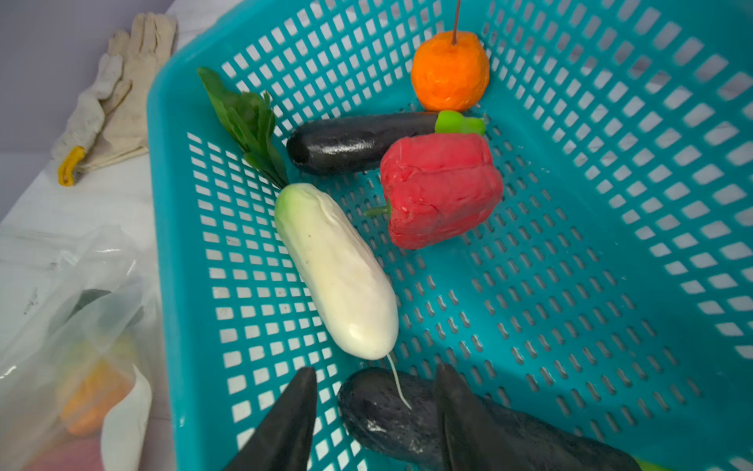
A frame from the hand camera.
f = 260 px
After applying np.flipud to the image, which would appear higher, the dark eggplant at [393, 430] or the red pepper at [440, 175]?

The dark eggplant

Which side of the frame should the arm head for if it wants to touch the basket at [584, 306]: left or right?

Right

